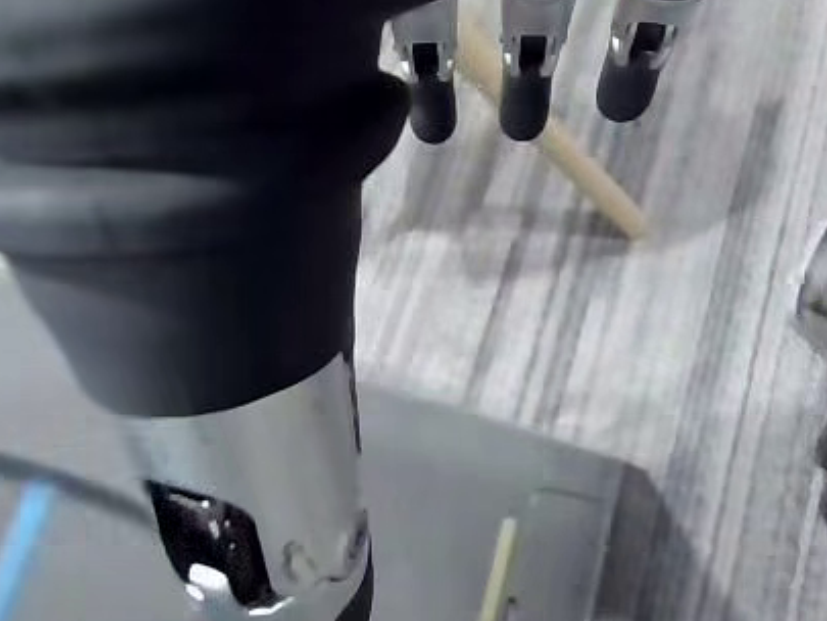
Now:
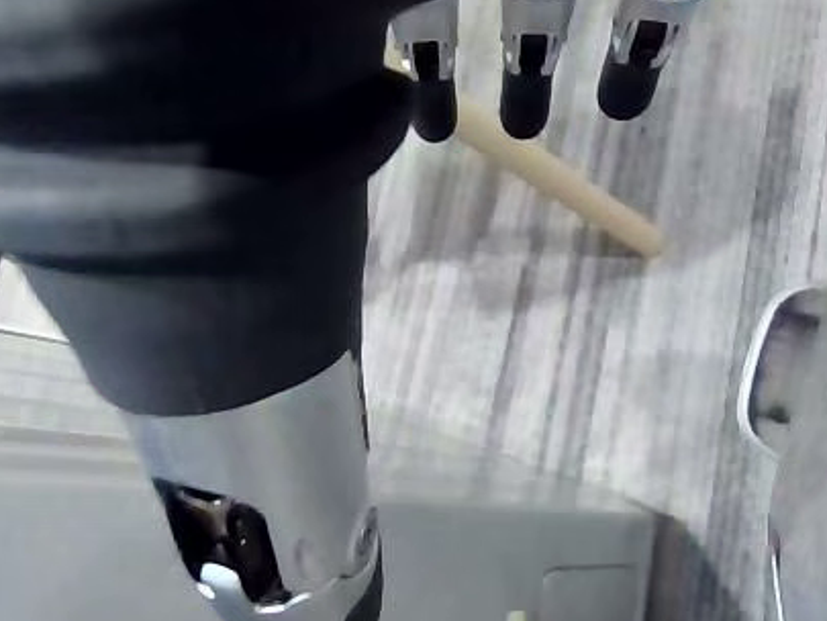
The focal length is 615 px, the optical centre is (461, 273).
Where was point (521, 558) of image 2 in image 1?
[506, 485]
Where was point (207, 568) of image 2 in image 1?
on the gripper
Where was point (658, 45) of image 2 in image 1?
on the gripper
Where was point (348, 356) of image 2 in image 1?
on the gripper
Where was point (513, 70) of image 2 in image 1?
on the gripper
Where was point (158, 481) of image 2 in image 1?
on the gripper
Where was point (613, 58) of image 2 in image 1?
on the gripper
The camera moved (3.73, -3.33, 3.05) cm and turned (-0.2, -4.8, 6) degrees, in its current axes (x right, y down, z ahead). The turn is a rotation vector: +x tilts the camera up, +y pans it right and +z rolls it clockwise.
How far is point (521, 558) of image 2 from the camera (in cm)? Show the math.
Match in image 1: (506, 485)
Lens distortion: small
Corrected for the turn = (506, 485) rotated by (0.2, 4.8, -6) degrees = (580, 476)
Parallax in y = 476 - 558 = -82 px
Pixels from centre = 476 - 273 = 203 px
Depth = (focal length · move down - pixels from centre · move ahead) / parallax = (615 · (-3.33) - 203 · 3.05) / (-82) = (-2047.95 - 619.15) / (-82) = -2667.1 / (-82) = 32.5 cm
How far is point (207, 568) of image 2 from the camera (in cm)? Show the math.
Match in image 1: it moves with the camera, so can't triangulate
Depth ≈ 7.3 cm
